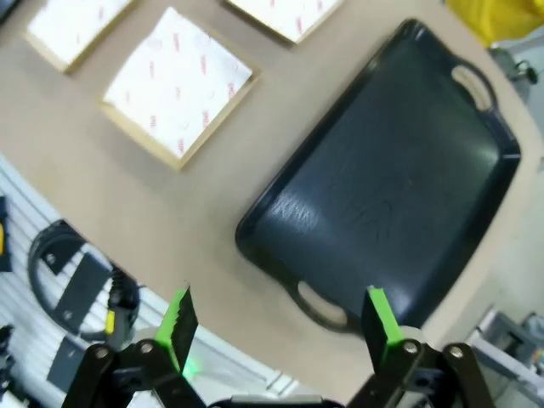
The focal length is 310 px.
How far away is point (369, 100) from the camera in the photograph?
353 millimetres

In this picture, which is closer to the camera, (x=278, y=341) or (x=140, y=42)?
(x=140, y=42)

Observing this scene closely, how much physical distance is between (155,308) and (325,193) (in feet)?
1.096

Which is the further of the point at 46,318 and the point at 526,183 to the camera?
the point at 46,318

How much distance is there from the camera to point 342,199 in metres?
0.359

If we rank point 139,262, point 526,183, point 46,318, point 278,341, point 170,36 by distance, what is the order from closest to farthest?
1. point 170,36
2. point 139,262
3. point 278,341
4. point 526,183
5. point 46,318

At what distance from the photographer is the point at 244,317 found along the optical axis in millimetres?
365

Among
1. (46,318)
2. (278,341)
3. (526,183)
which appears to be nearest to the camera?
(278,341)

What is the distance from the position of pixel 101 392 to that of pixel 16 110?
0.415 meters

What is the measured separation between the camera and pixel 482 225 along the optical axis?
1.247ft

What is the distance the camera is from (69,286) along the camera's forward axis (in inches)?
18.18

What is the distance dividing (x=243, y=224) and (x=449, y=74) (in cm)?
35.8

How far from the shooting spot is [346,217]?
36.2 cm

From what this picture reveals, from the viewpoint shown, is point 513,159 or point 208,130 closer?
point 208,130

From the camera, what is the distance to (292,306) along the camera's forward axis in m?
0.372

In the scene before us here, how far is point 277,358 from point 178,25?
42.8cm

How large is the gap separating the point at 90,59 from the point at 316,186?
325 mm

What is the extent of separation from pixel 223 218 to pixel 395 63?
0.299 metres

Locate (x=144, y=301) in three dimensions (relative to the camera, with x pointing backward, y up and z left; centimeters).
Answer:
(-46.5, -14.8, 21.2)

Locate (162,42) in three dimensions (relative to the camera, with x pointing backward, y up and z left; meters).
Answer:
(-0.296, 0.190, 0.124)

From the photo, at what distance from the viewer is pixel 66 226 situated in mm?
448

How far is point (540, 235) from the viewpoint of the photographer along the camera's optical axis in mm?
1512

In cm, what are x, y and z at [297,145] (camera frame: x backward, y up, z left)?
(-35.2, 7.6, -2.8)
